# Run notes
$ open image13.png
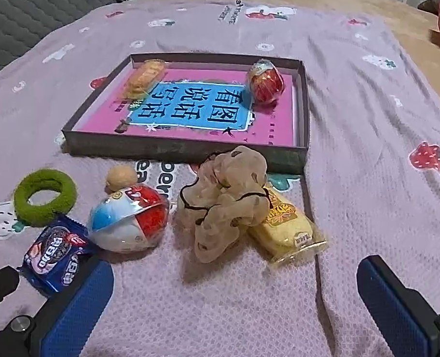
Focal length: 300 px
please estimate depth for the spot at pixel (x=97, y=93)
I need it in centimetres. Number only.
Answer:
41.1
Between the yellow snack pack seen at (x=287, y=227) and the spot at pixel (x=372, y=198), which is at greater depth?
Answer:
spot at pixel (x=372, y=198)
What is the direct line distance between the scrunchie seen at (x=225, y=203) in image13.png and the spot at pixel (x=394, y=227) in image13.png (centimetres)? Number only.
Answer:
16.9
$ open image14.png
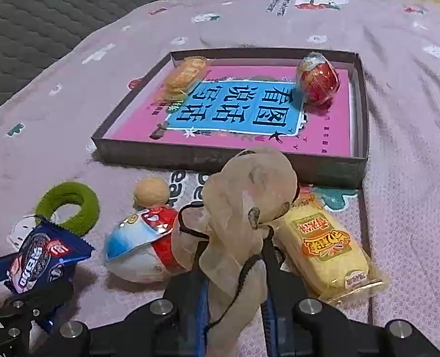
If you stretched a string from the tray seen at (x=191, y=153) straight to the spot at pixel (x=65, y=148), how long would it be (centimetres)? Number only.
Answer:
20.6
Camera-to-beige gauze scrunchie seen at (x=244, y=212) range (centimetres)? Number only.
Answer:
10.3
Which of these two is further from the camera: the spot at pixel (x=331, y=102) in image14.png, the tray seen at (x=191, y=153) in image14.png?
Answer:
spot at pixel (x=331, y=102) in image14.png
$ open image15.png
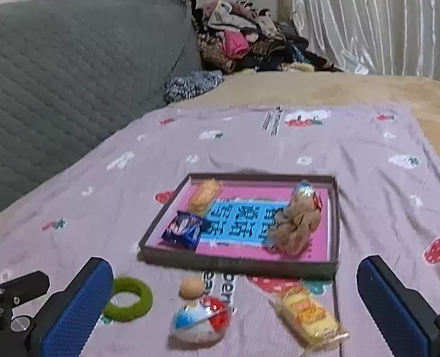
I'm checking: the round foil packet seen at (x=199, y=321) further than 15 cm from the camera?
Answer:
Yes.
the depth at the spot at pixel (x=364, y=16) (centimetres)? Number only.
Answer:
203.7
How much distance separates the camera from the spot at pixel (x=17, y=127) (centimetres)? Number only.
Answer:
70.3
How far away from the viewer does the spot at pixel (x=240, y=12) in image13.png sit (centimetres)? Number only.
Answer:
73.6
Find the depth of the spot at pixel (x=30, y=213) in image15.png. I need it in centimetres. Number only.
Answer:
57.2
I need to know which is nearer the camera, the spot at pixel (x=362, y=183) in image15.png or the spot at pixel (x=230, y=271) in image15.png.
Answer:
spot at pixel (x=230, y=271) in image15.png
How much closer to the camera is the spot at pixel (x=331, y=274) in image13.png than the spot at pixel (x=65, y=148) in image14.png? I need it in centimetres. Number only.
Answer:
16.2
